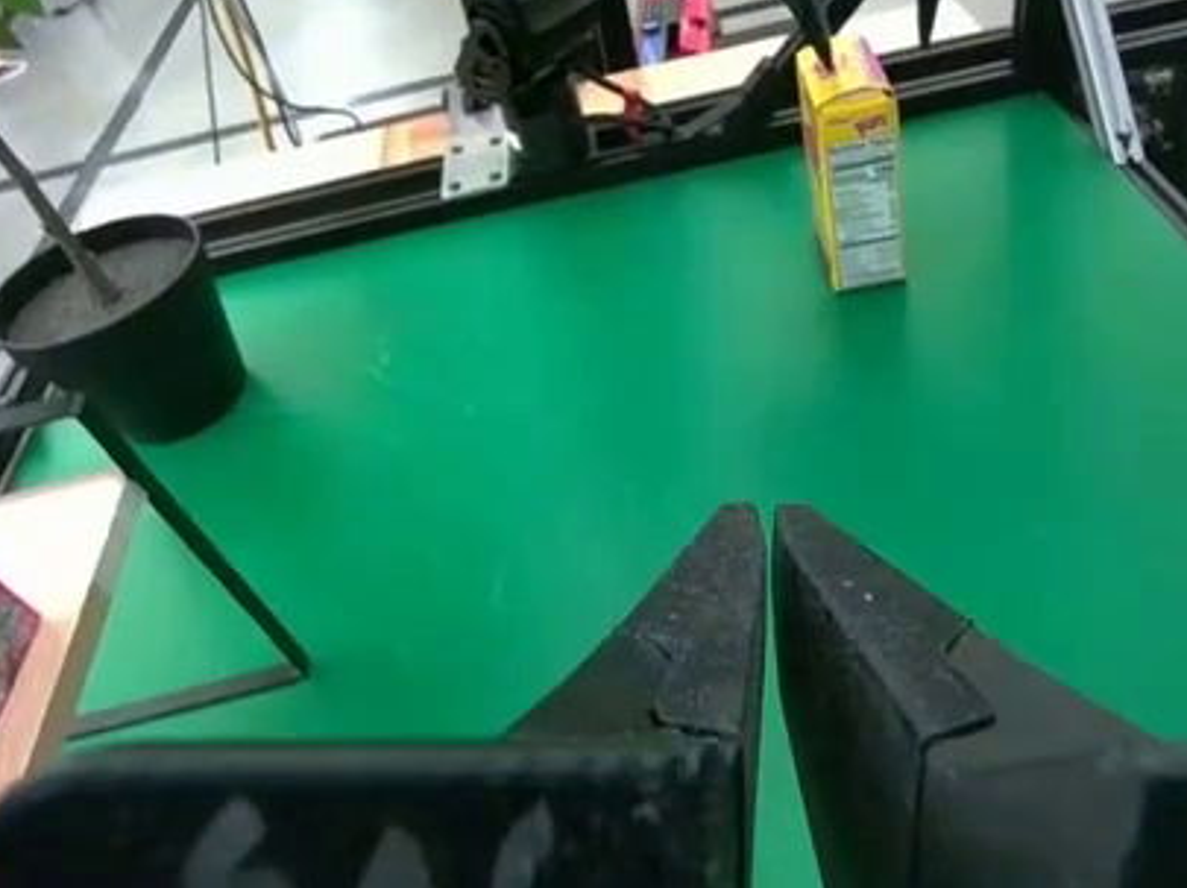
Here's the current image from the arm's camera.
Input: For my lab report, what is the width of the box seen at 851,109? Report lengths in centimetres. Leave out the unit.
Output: 4.5
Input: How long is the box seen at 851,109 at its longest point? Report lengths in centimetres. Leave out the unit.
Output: 14.2
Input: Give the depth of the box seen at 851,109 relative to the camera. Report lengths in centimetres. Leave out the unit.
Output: 48.9
